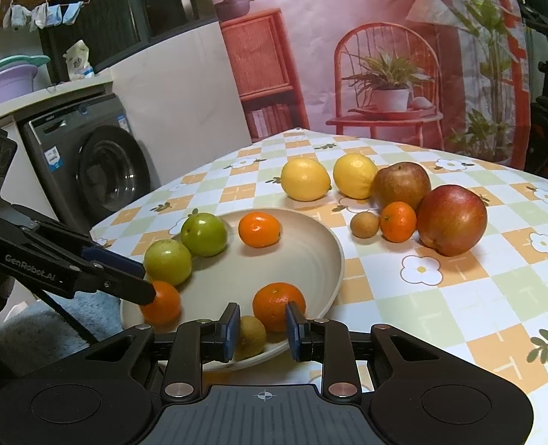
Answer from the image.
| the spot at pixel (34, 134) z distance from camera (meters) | 0.661 |
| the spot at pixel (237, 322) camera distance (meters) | 0.124 |
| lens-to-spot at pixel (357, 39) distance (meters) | 0.757 |
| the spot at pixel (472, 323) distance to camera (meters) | 0.152 |
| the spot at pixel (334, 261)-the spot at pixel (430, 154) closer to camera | spot at pixel (334, 261) |
